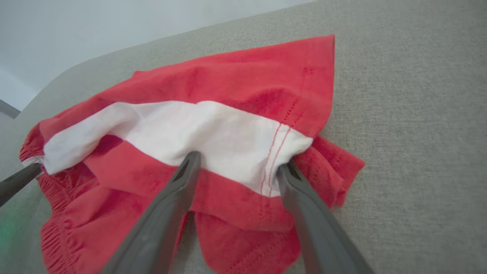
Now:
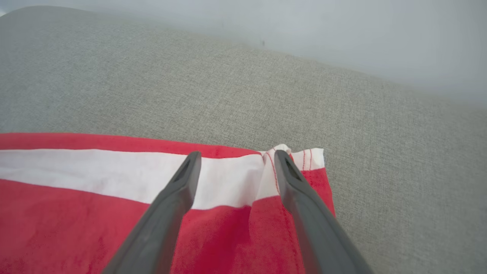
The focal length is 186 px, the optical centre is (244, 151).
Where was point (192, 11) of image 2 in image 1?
[193, 28]
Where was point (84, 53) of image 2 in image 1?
[131, 57]
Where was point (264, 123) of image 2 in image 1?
[274, 30]
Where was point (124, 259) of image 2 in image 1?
on the gripper
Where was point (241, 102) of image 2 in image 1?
[252, 30]
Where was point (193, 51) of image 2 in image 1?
[207, 28]
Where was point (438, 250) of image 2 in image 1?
[434, 30]
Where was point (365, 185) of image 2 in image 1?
[360, 24]
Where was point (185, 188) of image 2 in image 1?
on the gripper
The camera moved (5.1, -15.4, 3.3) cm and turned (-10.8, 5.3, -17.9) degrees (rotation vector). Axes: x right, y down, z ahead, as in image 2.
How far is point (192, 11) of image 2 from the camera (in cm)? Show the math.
Same point in image 1: (193, 28)
Lens distortion: small
Without the rotation = (193, 28) rotated by (10.8, -5.3, 17.9) degrees = (219, -49)
Shift in y = -49 - 11 = -60 px
Pixels from centre = -49 - 151 = -200 px
Depth = (focal length * move down - pixels from centre * move ahead) / shift = (186 * (-15.4) - (-200) * 3.3) / (-60) = (-2864.4 - (-660)) / (-60) = -2204.4 / (-60) = 36.7 cm
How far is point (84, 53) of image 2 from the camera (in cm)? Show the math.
Same point in image 1: (131, 57)
Lens distortion: too large to triangulate
Depth: about 23.4 cm
